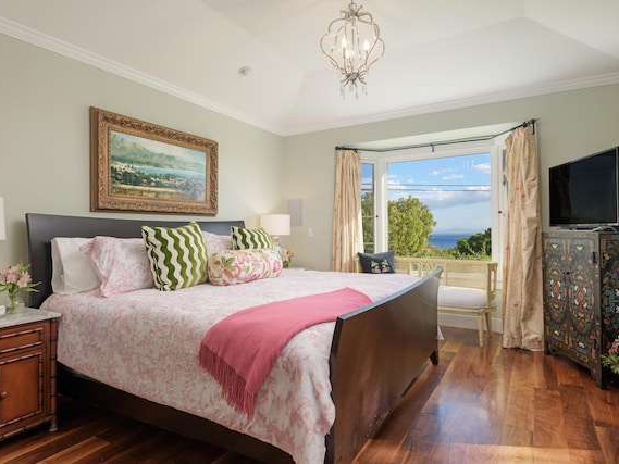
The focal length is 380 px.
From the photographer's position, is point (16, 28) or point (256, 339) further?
point (16, 28)

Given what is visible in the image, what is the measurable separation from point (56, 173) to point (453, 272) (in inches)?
164

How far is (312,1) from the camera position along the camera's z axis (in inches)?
117

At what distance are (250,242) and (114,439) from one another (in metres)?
1.91

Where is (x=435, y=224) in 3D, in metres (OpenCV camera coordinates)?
(1.66, -0.10, 4.94)

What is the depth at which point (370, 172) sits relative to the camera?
514cm

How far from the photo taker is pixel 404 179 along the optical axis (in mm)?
5082

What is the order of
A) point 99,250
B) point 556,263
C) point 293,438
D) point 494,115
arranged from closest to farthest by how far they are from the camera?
point 293,438 → point 99,250 → point 556,263 → point 494,115

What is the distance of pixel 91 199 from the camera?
3086 millimetres

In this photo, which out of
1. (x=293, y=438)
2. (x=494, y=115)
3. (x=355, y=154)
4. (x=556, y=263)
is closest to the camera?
(x=293, y=438)

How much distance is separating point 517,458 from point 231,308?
1639mm

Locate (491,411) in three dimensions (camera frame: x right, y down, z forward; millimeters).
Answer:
(1151, 1137, 2374)

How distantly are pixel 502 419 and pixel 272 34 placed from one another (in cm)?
352

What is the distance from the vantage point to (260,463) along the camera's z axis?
6.20 ft

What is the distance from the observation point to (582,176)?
3114 mm

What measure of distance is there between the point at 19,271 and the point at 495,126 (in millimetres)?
4332

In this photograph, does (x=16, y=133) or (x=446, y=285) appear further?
(x=446, y=285)

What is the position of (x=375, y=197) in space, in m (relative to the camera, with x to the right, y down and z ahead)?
(0.90, -0.47, 5.10)

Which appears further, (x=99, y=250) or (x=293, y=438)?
(x=99, y=250)

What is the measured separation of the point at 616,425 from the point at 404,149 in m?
3.61

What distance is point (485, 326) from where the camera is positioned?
4.31 metres

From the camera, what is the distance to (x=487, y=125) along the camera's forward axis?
399 cm

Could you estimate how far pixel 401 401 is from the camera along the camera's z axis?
2.55m
